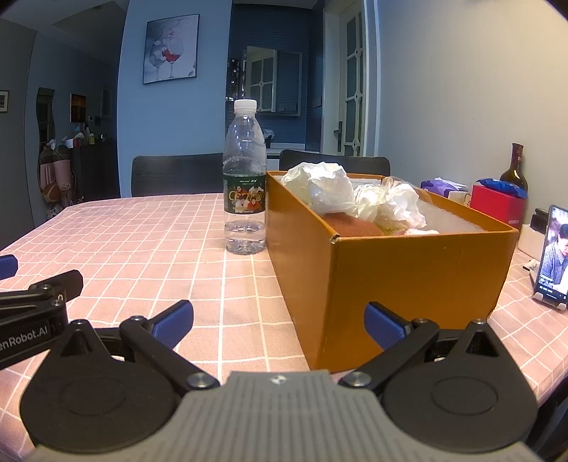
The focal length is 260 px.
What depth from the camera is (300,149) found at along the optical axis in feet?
8.424

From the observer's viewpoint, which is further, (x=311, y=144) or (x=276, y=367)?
(x=311, y=144)

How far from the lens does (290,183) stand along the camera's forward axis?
31.5 cm

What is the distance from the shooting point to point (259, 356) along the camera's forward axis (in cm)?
20.4

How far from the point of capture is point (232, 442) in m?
0.037

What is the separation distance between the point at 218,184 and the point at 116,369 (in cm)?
81.8

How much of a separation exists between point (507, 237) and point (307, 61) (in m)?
2.693

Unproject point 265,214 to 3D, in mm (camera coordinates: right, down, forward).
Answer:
(-22, -37, 389)

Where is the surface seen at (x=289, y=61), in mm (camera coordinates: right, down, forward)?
(96, -1756, 2201)

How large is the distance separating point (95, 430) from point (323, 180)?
275 millimetres

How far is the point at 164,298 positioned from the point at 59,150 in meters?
3.122

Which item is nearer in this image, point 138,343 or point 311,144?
point 138,343

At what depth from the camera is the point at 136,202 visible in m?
0.686

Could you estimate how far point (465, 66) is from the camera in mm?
575

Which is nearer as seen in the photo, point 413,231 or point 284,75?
point 413,231

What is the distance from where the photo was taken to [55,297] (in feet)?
0.351

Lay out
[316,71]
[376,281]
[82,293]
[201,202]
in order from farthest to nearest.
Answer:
[316,71] > [201,202] > [82,293] > [376,281]

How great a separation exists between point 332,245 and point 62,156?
3252mm

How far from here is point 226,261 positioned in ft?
1.207

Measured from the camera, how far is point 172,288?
0.294 m

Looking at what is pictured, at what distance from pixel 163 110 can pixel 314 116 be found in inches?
51.14

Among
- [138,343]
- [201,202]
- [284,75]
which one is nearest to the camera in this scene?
[138,343]

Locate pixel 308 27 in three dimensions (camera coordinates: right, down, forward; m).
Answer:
(0.288, -2.145, 2.042)
